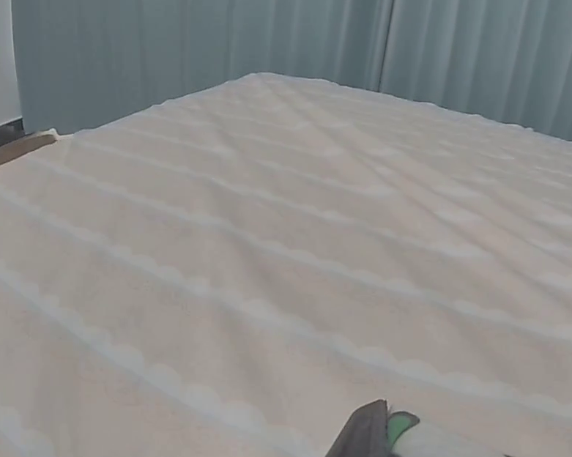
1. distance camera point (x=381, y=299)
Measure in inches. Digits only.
11.0
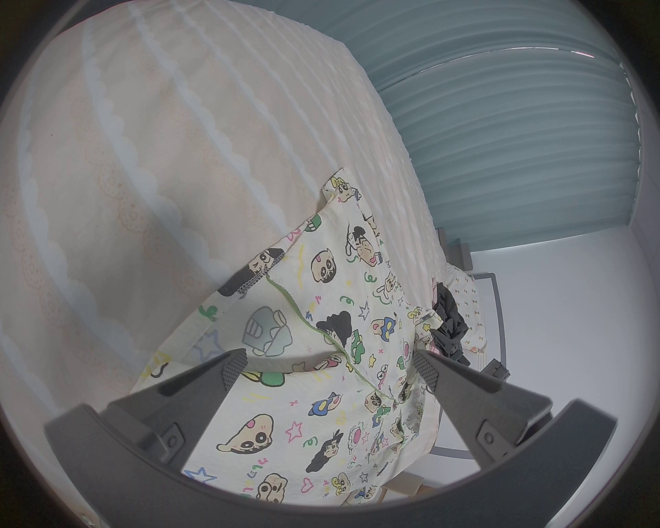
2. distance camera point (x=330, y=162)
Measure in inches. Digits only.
9.5
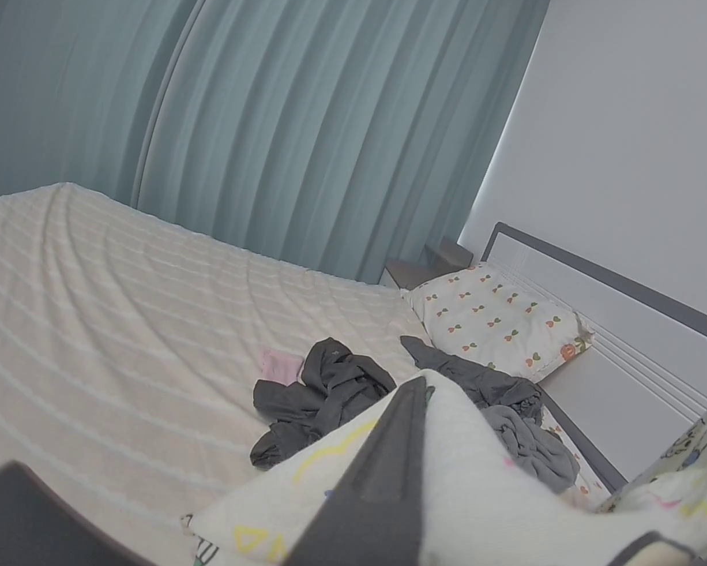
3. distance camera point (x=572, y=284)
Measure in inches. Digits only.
30.6
